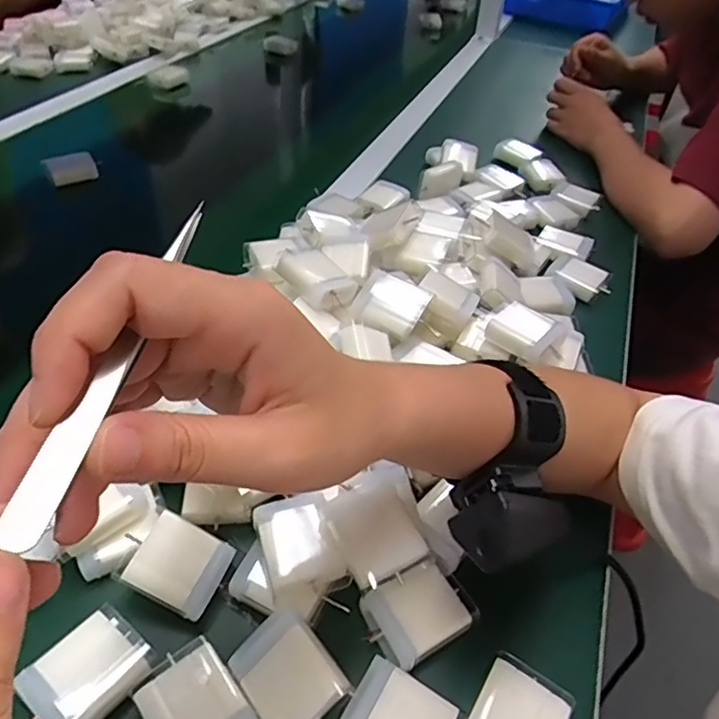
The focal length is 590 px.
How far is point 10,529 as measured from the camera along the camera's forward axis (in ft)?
0.42

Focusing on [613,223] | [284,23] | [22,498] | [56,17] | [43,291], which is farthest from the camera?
[284,23]

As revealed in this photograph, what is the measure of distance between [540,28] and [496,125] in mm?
289

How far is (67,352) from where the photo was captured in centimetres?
14.2

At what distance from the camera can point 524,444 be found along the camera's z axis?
0.926ft

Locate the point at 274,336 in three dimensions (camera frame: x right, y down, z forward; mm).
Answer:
(-25, -7, 173)

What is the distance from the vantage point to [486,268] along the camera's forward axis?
1.648 feet

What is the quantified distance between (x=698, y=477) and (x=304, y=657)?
0.21 m

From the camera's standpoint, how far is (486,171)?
682 mm

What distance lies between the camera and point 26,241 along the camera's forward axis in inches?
40.96

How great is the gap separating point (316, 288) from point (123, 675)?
25.6cm

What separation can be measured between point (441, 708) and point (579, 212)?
1.738ft

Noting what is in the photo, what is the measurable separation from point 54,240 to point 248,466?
1.07 m

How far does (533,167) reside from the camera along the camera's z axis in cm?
71.9

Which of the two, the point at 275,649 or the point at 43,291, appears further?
the point at 43,291

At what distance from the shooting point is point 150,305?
152 mm

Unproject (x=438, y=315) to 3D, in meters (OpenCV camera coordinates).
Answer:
(0.061, -0.034, 0.456)

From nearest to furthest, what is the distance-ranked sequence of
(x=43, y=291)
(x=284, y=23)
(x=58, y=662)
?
(x=58, y=662) < (x=43, y=291) < (x=284, y=23)

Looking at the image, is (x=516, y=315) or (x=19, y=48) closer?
(x=516, y=315)

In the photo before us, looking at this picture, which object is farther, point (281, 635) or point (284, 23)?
point (284, 23)

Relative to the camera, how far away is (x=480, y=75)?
1219mm

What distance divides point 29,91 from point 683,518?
1.01 meters

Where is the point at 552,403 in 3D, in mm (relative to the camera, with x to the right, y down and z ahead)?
(96, 22, 294)
